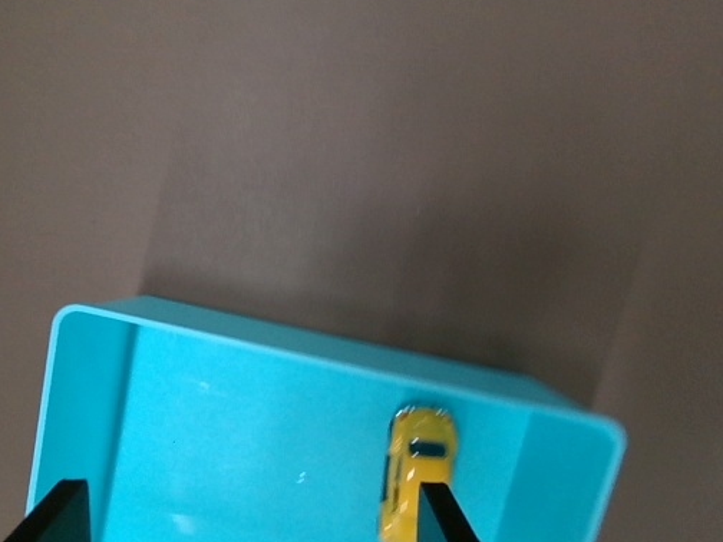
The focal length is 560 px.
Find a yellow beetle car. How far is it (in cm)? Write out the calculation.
Pixel: (422, 438)
Endpoints: (386, 474), (448, 483)
Apparent size = √((448 - 386)² + (483 - 474)²) = 63 px
Actual size ≈ 4.3 cm
Distance = focal length · actual size / apparent size = 560 · 4.3 / 63 = 38.2 cm
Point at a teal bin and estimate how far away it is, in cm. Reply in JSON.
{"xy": [224, 435], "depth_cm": 41.6}
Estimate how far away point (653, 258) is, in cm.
37.8
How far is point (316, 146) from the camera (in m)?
0.383
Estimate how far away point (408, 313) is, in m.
0.394
